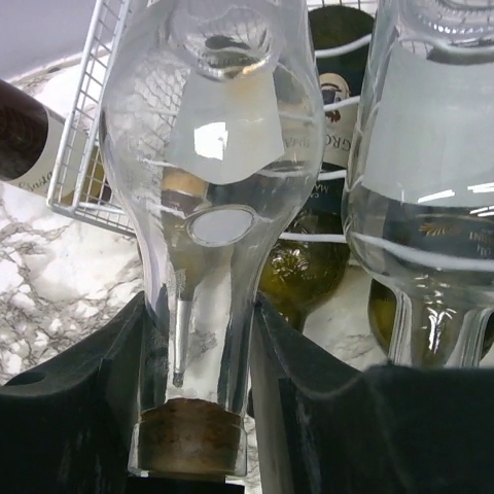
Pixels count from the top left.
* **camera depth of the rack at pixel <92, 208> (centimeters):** 28
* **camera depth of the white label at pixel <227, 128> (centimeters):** 11
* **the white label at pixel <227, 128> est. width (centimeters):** 3
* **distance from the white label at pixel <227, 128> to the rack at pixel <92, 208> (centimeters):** 19
